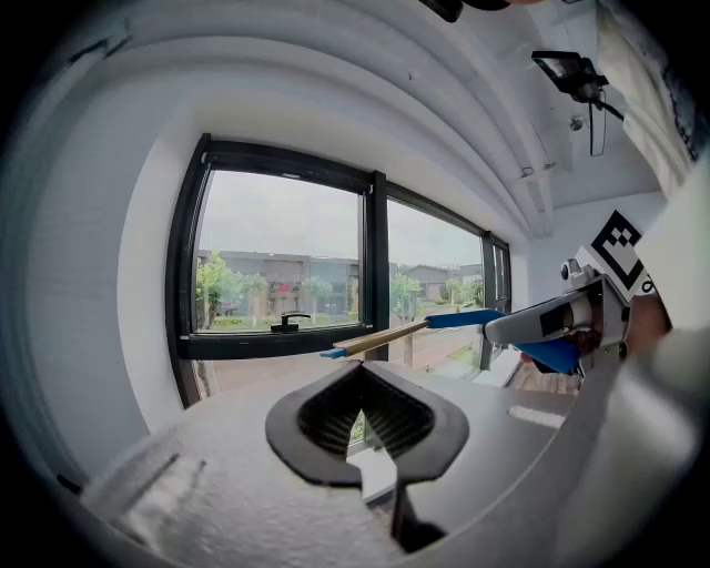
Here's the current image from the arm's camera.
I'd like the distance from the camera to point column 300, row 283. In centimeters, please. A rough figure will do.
76
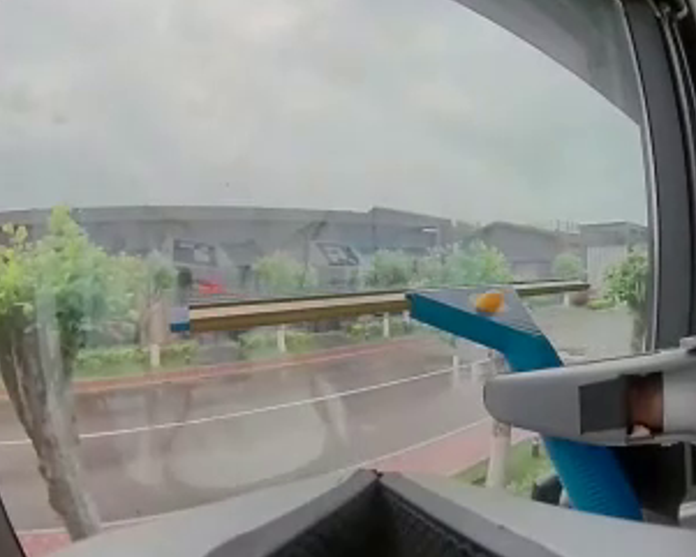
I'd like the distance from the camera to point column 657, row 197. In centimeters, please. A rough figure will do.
44
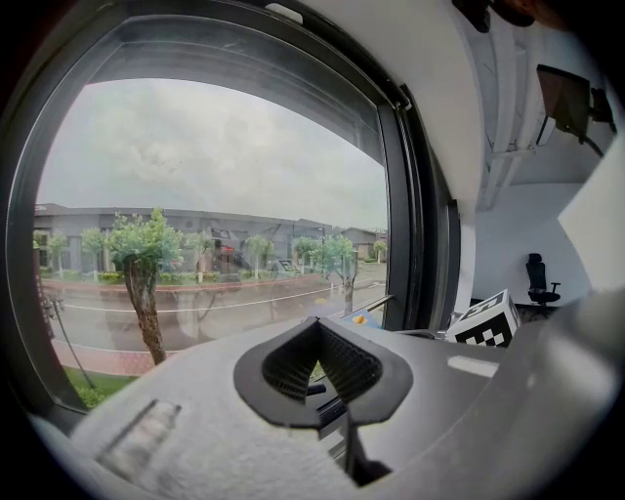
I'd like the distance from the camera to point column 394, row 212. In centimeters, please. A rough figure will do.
36
